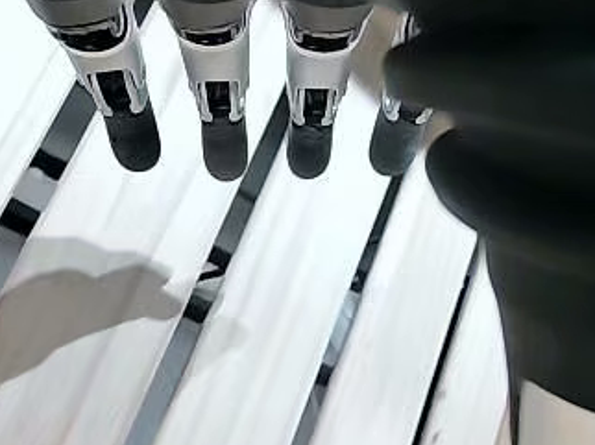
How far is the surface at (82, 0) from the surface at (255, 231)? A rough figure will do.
0.13 m
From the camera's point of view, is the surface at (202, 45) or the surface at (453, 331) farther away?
the surface at (453, 331)
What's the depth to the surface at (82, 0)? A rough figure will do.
0.10 m
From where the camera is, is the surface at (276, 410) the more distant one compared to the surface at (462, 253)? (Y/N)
N
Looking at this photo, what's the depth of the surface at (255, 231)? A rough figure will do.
0.23 m
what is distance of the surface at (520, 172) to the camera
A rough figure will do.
0.06 m
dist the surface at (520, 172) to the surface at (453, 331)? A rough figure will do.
0.24 m
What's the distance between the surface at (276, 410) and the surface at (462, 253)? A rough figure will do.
0.13 m
